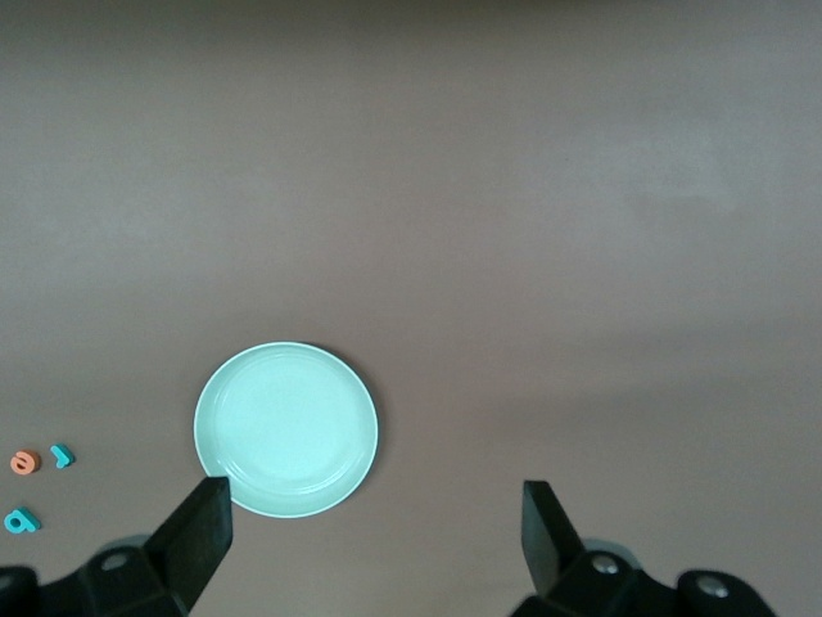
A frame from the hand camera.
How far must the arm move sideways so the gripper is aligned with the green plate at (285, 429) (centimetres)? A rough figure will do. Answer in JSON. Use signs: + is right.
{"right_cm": -13}
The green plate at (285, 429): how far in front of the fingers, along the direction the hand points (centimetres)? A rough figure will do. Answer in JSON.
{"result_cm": 39}
